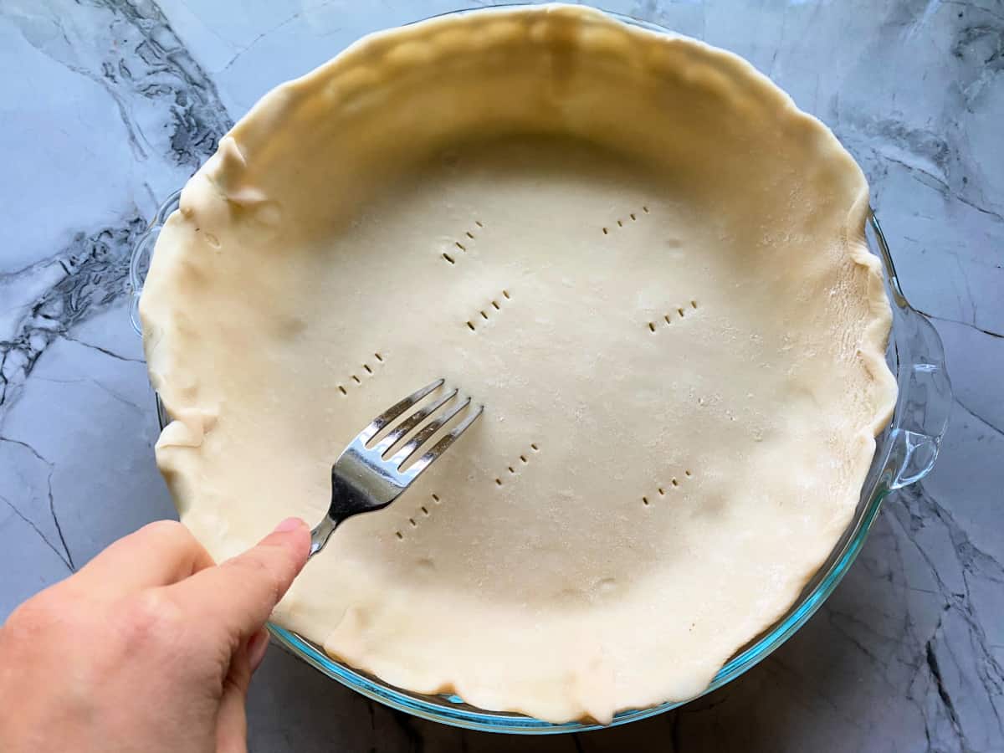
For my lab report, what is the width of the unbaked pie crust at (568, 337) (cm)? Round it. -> 25
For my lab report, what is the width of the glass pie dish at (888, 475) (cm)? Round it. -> 23
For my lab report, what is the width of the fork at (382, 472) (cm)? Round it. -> 2
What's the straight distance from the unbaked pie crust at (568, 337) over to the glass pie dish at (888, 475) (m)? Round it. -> 0.11
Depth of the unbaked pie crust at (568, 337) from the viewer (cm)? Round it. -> 40
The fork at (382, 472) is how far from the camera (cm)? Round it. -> 37
